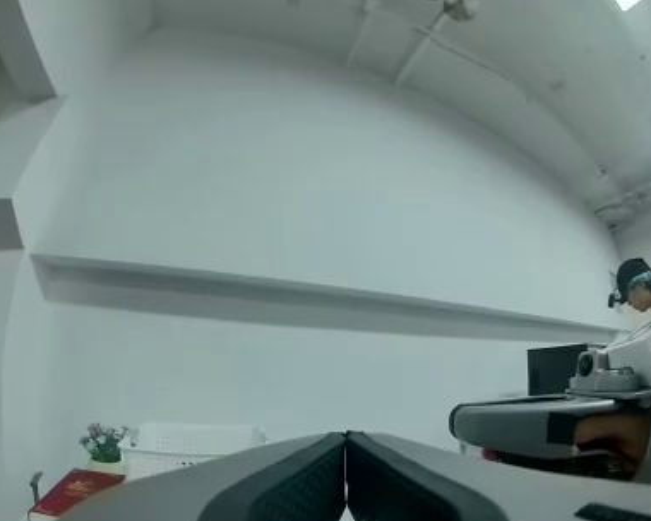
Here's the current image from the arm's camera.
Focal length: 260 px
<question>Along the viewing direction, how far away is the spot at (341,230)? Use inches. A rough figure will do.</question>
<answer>Estimated at 46 inches.</answer>
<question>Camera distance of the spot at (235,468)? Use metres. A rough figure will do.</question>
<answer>The depth is 0.06 metres.</answer>
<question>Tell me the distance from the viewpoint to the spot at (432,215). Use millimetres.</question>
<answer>Roughly 1389 millimetres.</answer>
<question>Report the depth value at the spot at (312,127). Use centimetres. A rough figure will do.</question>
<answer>It's about 134 centimetres away.</answer>
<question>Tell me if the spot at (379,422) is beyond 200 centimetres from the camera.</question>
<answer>No.</answer>
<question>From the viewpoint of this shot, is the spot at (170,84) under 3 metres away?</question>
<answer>Yes.</answer>
